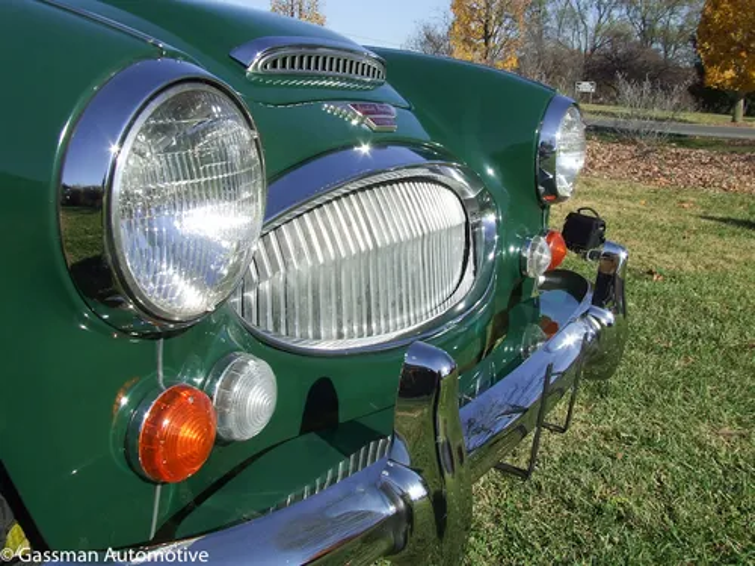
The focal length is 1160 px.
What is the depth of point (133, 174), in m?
0.85
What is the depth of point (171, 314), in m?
0.87
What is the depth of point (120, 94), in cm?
83.4
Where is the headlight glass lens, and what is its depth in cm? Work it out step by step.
Pixel: (187, 201)
Edges: (172, 319), (200, 83)
Size in the image = √((200 − 172)² + (319 − 83)²) = 238 px
True size ≈ 18.0 cm
Distance from the camera = focal length × true size / size in the image = 1160 × 18.0 / 238 = 87.7 cm
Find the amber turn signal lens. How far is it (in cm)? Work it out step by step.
Pixel: (177, 433)
Edges: (159, 480), (194, 388)
Size in the image = √((194 − 159)² + (480 − 388)²) = 98 px
True size ≈ 7.6 cm
Distance from the camera = focal length × true size / size in the image = 1160 × 7.6 / 98 = 90.0 cm
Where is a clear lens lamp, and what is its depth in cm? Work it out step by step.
Pixel: (242, 396)
Edges: (240, 439), (243, 353)
Size in the image = √((243 − 240)² + (439 − 353)²) = 86 px
True size ≈ 7.1 cm
Distance from the camera = focal length × true size / size in the image = 1160 × 7.1 / 86 = 95.8 cm
